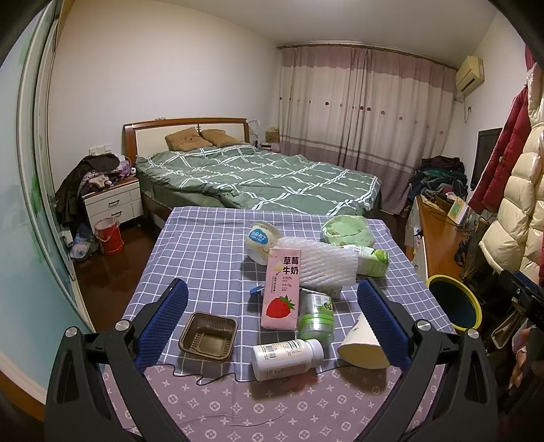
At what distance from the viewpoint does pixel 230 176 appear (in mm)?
1617

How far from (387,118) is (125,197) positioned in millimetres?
3427

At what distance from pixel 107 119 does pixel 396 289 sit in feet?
8.24

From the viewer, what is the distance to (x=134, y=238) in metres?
1.70

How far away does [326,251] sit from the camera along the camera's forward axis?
359mm

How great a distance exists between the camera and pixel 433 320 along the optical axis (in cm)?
29.4

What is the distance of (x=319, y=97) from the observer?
2870mm

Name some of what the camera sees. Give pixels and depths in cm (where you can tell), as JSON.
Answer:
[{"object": "brown plastic tray", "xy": [208, 336], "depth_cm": 26.9}, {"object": "tipped paper cup", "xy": [362, 343], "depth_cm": 21.3}, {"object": "bin", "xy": [454, 306]}, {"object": "checked tablecloth", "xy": [204, 245], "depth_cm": 47.3}, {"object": "pudding cup", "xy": [262, 238], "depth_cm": 39.7}, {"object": "green bag", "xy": [347, 231], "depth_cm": 53.1}]

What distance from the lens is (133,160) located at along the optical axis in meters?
1.82

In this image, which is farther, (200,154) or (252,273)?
(200,154)

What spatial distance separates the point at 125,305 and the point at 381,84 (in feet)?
12.68

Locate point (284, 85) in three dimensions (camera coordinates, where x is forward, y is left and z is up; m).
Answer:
(3.097, -0.253, 2.455)

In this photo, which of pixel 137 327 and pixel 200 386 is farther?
pixel 200 386

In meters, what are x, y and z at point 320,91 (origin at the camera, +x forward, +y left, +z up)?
(2.824, -0.825, 2.142)

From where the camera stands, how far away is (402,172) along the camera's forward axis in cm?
253.3

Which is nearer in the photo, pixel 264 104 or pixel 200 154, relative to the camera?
pixel 200 154

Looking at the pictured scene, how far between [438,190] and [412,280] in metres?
1.99

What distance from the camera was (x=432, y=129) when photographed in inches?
82.54
